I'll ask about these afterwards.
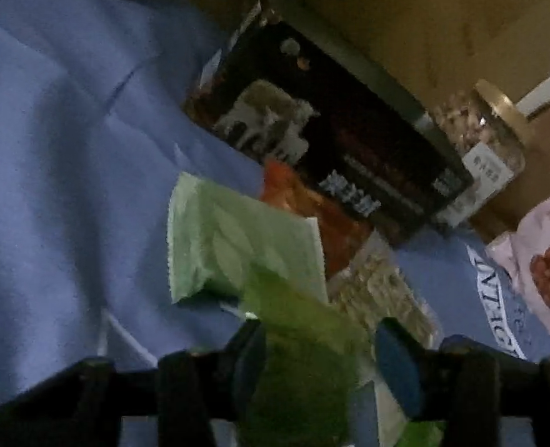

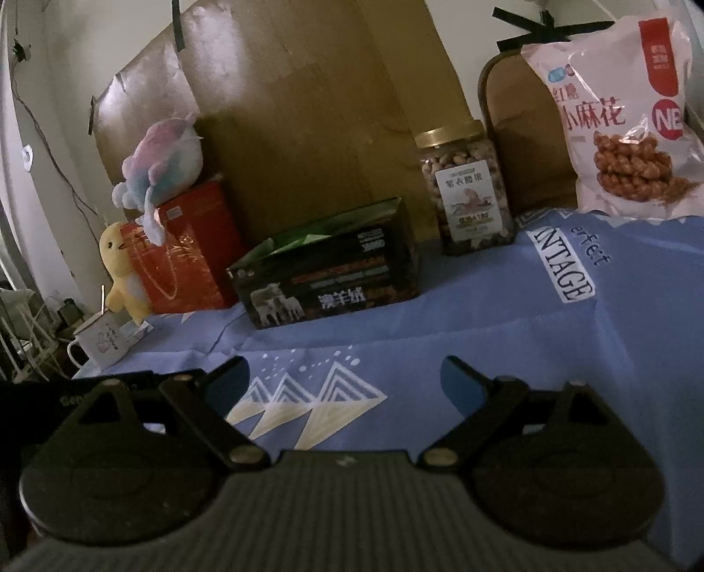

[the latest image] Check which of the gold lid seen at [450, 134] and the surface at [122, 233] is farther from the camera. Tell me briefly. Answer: The surface at [122, 233].
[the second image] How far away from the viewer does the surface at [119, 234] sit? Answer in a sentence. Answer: Its depth is about 20.9 in.
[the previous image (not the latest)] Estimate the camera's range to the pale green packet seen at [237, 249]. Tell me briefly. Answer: 7.8 in, roughly.
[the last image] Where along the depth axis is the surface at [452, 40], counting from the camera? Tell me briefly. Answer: Looks like 13.4 in.
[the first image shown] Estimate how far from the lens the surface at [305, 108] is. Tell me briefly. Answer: 10.8 in.
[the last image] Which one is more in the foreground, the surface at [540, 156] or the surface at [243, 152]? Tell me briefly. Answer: Going with the surface at [540, 156].
